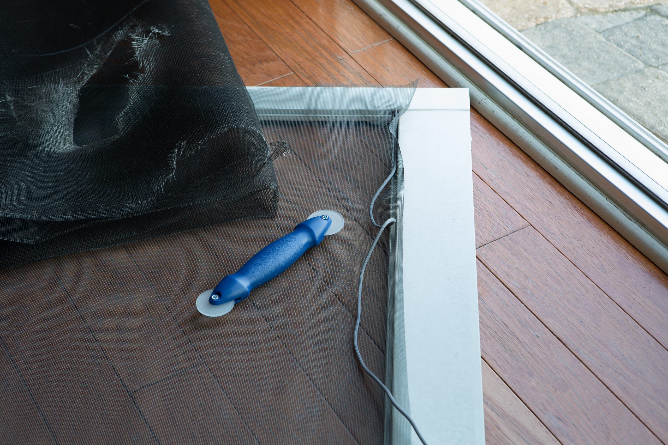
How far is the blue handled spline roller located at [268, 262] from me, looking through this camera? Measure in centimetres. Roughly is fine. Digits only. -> 79
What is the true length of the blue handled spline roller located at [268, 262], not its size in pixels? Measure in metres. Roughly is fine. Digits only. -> 0.18
